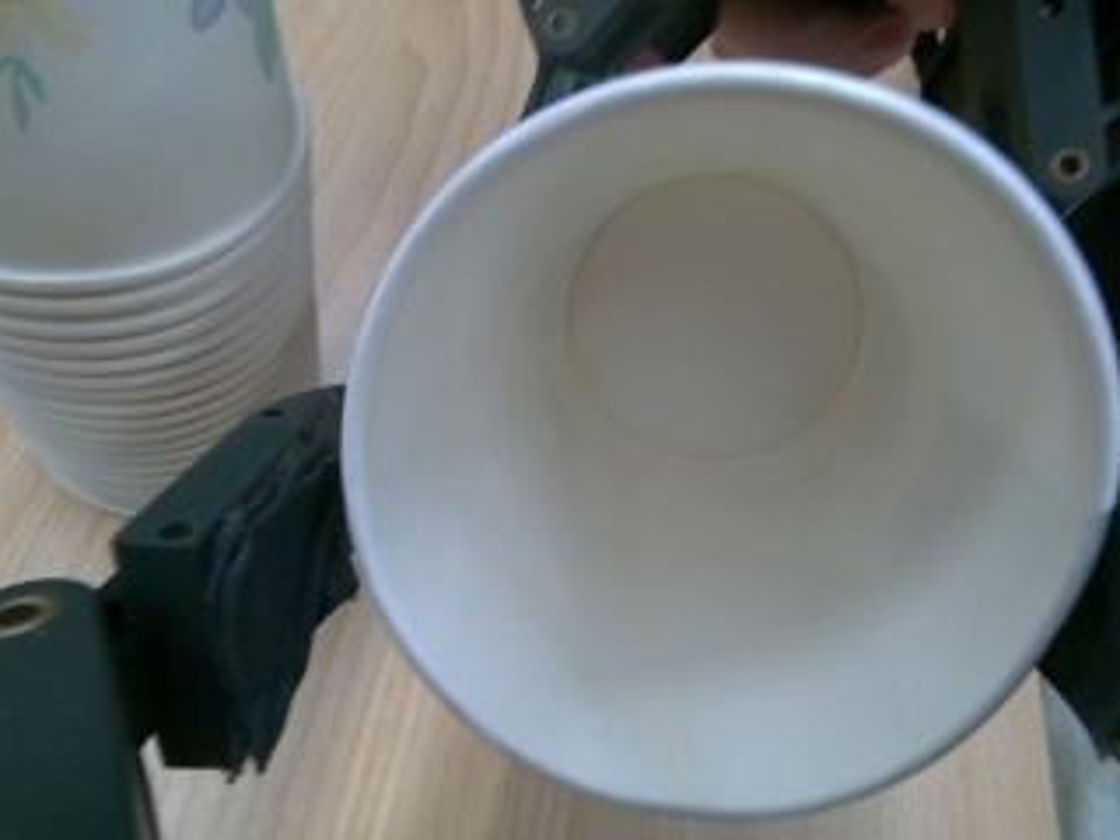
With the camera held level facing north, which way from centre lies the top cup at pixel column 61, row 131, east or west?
West.
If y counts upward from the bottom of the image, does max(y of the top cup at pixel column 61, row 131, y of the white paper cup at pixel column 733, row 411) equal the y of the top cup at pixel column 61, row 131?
Yes.
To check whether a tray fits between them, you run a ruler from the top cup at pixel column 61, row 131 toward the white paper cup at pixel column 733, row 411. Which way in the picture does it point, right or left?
Right.
